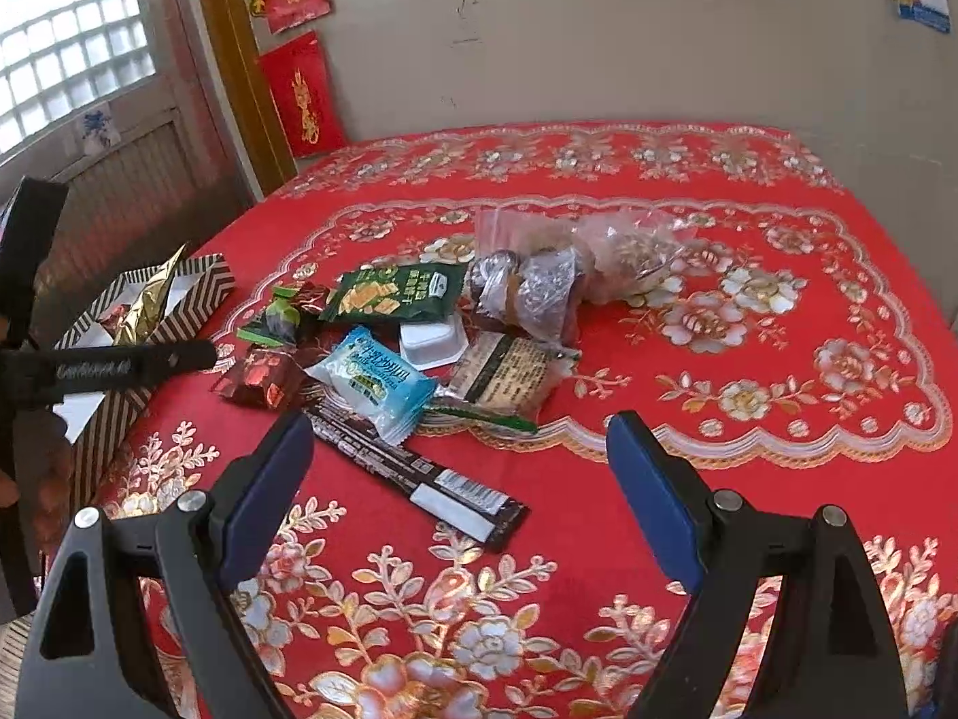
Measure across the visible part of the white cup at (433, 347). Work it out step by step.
True size ≈ 2.7 cm
Edges: (429, 323), (438, 367)
Size in the image = √((438 - 429)² + (367 - 323)²) = 45 px
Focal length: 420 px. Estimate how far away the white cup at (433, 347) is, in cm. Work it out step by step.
Depth = focal length · true size / size in the image = 420 · 2.7 / 45 = 25.2 cm
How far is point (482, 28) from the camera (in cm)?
58.6
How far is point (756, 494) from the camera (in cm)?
13.9
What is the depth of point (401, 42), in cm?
64.0
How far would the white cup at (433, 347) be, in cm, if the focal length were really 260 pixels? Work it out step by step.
Depth = focal length · true size / size in the image = 260 · 2.7 / 45 = 15.6 cm
